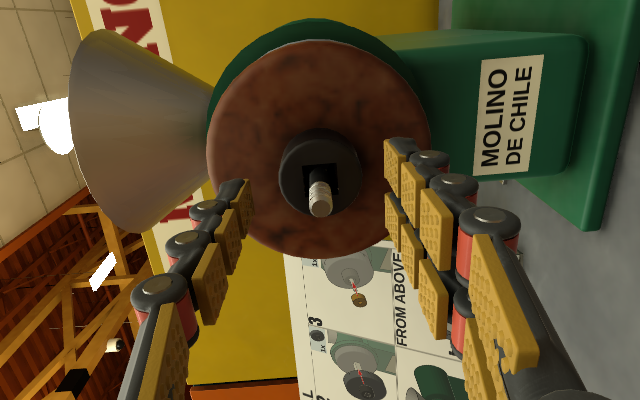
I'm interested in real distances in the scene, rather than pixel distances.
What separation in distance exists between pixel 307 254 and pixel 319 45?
0.386 feet

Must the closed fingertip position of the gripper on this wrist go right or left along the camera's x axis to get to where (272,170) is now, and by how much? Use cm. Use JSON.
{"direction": "left", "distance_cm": 2.6}

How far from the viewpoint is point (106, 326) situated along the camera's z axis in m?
4.419

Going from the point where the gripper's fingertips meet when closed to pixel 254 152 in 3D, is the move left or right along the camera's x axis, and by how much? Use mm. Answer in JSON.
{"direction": "left", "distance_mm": 35}

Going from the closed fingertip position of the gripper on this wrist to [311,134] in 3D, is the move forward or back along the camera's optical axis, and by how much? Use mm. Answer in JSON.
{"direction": "forward", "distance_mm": 28}

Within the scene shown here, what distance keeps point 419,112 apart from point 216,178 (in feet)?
0.375

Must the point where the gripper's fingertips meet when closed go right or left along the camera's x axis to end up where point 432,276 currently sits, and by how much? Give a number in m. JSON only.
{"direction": "right", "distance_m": 0.036}

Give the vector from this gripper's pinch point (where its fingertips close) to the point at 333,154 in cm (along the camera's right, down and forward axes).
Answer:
(0.7, -2.5, 2.2)

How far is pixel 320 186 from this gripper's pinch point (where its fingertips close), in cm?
1.2

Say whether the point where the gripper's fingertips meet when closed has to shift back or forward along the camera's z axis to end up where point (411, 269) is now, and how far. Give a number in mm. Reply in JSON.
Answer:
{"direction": "back", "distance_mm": 22}

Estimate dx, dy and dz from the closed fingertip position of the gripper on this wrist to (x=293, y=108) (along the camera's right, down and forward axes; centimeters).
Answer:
(-1.3, -5.0, 3.4)

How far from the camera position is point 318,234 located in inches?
9.19

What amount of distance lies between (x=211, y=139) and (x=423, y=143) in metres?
0.113

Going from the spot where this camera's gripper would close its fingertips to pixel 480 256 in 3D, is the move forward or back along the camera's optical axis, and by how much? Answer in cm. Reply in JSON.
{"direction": "back", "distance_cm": 8.0}

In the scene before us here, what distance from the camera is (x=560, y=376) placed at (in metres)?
0.063

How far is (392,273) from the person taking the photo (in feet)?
1.591

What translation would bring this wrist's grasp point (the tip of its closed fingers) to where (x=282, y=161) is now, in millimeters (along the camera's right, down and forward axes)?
(-18, -22, 24)

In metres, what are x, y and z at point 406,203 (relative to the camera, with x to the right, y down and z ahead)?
(0.032, 0.001, 0.146)

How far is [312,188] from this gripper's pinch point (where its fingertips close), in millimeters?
12

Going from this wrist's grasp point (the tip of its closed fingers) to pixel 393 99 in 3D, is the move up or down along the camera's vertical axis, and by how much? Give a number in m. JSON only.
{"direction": "up", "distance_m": 0.055}
